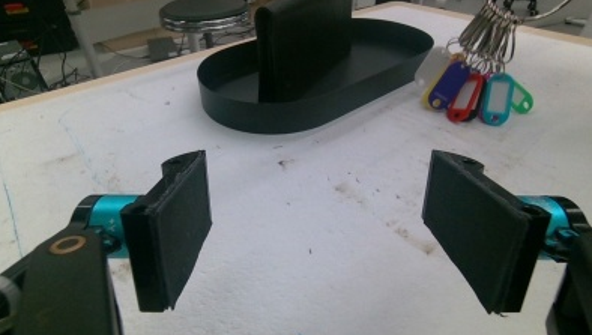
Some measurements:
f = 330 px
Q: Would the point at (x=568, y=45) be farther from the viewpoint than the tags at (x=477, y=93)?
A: Yes
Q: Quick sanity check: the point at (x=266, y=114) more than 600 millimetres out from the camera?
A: No
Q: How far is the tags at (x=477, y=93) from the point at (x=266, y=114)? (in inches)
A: Roughly 7.5 inches
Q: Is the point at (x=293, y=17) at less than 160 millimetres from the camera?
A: No
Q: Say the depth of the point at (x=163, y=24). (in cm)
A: Roughly 107.6 centimetres
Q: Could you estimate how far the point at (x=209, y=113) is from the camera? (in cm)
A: Roughly 30.4 centimetres
